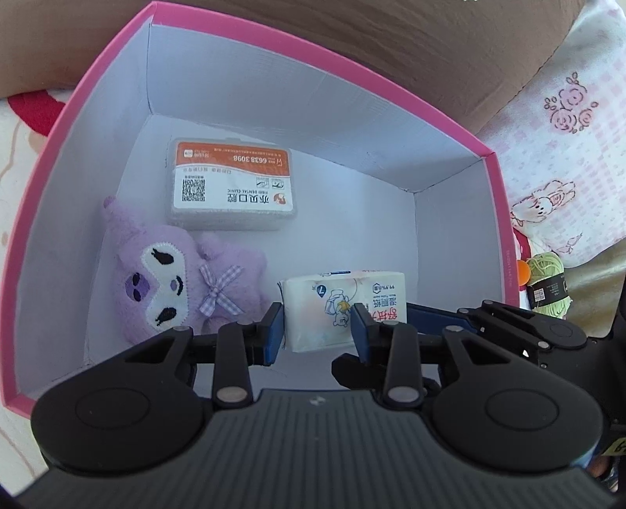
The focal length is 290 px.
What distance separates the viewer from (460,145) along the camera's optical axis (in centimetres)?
21.4

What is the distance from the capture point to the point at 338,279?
0.16 meters

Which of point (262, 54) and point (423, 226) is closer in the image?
point (262, 54)

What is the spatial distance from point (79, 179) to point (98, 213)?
4.5 centimetres

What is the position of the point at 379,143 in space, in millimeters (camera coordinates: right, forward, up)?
(53, 230, 81)

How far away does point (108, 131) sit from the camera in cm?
12.7

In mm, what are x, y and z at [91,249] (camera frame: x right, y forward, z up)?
(-138, 141, -5)

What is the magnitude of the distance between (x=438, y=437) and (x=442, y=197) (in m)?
0.26

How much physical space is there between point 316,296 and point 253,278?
0.04m

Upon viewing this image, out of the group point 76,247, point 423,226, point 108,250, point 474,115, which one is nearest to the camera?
point 76,247

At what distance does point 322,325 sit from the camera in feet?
0.50

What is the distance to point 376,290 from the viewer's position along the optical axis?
166 millimetres

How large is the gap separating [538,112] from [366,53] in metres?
0.24

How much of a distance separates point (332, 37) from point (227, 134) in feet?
0.38

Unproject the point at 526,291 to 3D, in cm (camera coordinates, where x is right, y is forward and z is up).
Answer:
(36.1, 39.8, -8.5)

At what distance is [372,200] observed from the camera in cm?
27.6

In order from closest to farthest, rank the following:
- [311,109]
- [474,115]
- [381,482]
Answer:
1. [381,482]
2. [311,109]
3. [474,115]

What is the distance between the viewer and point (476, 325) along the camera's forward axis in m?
0.16

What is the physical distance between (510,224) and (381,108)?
0.14m

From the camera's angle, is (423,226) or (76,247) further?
(423,226)

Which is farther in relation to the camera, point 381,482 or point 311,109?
point 311,109

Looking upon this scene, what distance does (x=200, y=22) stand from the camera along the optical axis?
0.12 metres

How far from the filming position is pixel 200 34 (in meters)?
0.13
